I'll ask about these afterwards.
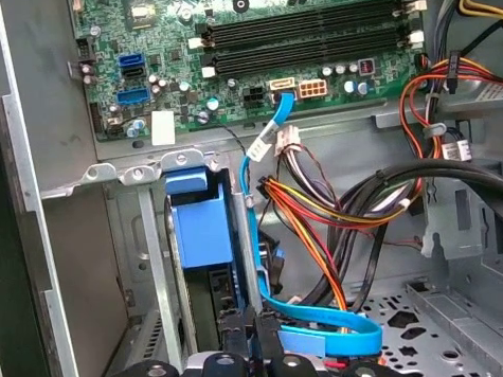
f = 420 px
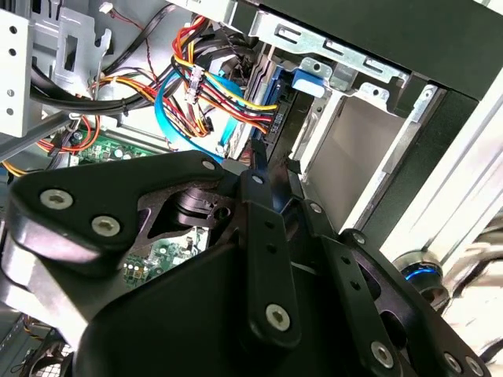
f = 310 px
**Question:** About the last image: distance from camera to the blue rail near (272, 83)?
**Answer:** 182mm.

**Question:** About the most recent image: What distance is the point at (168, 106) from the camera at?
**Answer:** 266mm.

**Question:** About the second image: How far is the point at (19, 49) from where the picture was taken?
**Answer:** 151mm.

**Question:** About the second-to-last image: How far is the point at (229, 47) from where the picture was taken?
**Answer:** 302mm.

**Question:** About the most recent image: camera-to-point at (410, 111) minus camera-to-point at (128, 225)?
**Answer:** 96mm.

